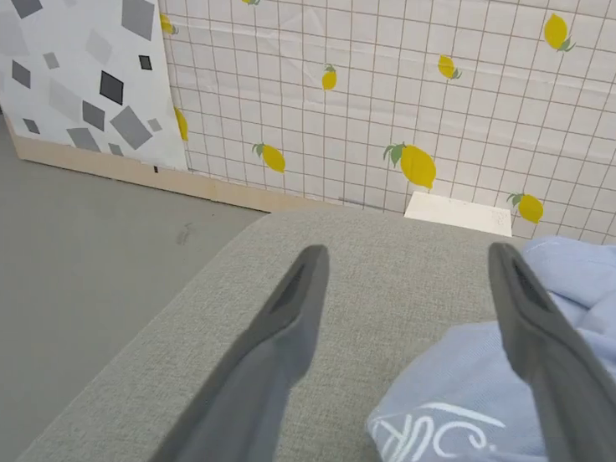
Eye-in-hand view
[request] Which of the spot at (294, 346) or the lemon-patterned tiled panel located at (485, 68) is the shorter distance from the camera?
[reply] The spot at (294, 346).
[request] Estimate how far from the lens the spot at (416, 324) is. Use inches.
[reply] 10.3 in.
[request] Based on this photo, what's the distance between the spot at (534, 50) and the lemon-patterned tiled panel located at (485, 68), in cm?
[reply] 8.5 cm.
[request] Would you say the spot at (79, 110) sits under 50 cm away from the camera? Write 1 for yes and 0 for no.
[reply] 0
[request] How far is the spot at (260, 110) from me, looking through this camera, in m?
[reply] 0.887 m.
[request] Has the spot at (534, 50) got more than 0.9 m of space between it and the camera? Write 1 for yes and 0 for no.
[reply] 0
